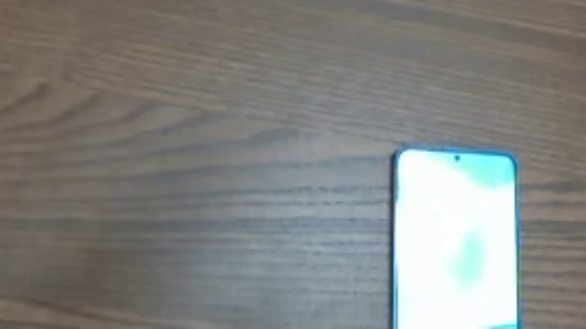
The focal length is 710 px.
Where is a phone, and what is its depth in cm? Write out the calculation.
Location: (457, 327)
Edges: (394, 286), (517, 286)
Size in the image = 517 − 394 = 123 px
Actual size ≈ 7.3 cm
Depth = focal length × actual size ÷ size in the image = 710 × 7.3 ÷ 123 = 42.1 cm
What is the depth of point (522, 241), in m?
0.422
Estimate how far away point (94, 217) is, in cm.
39.2
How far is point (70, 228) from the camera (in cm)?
38.9
